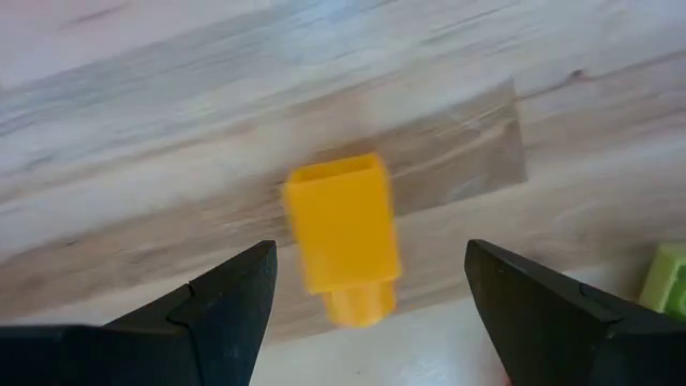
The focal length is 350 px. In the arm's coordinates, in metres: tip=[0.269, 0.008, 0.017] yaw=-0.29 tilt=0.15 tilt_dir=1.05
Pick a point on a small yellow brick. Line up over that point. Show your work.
Small yellow brick: at (343, 241)
Going straight down, the gripper lands at: (377, 255)
Error right in the picture ≈ -0.010 m
Error up in the picture ≈ 0.005 m
Picture right, in the arm's axes = (cos(yaw), sin(yaw)) = (cos(-0.29), sin(-0.29)) = (0.958, -0.286)
Picture up, in the arm's axes = (-sin(yaw), cos(yaw)) = (0.286, 0.958)
Move = error right * picture right + error up * picture up = -0.010 * (0.958, -0.286) + 0.005 * (0.286, 0.958) = (-0.008, 0.008) m
New position = tip + move = (0.269, 0.008) + (-0.008, 0.008) = (0.261, 0.016) m
Length of the move = sqrt((-0.008)^2 + 0.008^2) = 0.011 m
Lined up to begin with (within 0.02 m)? 0.011 < 0.02, so yes
